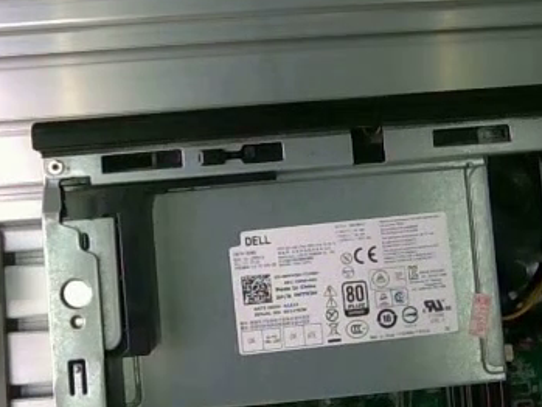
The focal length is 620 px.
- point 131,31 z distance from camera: 37.3 cm
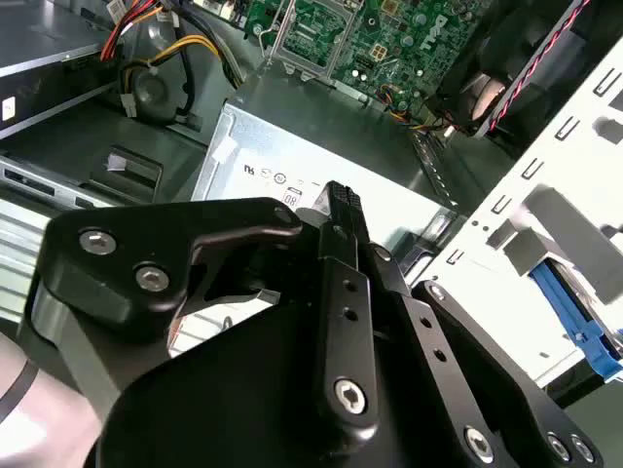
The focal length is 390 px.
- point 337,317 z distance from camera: 8.0 cm
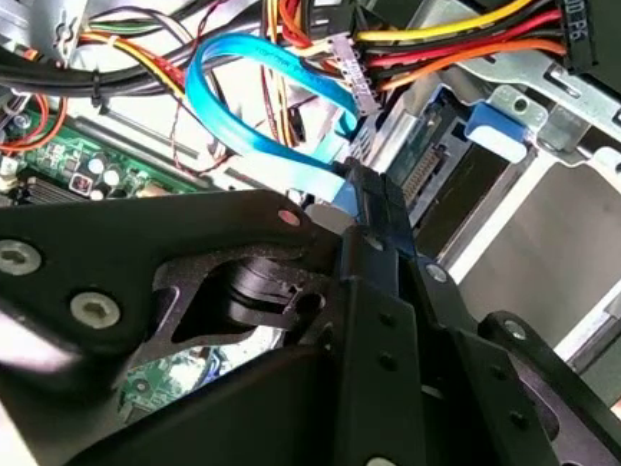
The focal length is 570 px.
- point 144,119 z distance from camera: 31.3 cm
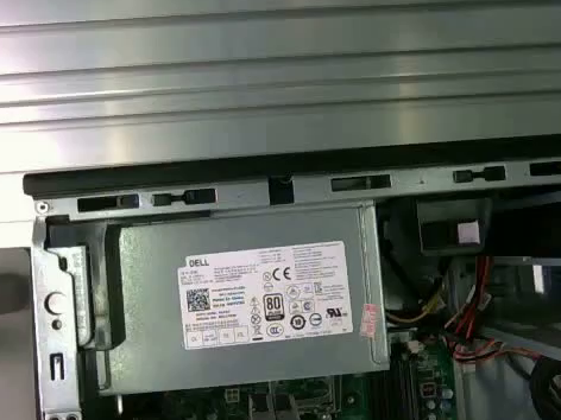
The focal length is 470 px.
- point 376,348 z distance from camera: 21.7 cm
